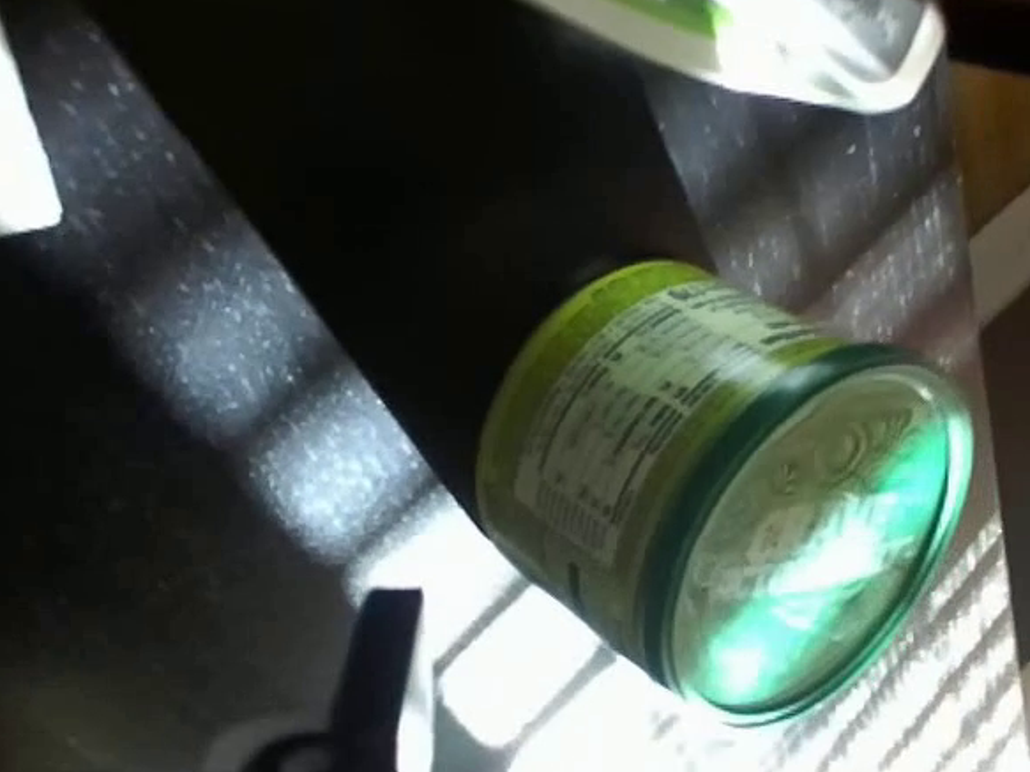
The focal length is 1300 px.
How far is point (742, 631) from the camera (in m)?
0.262
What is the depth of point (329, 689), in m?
0.298
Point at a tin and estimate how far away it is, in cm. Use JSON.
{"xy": [619, 437], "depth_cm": 25.8}
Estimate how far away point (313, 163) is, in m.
0.234
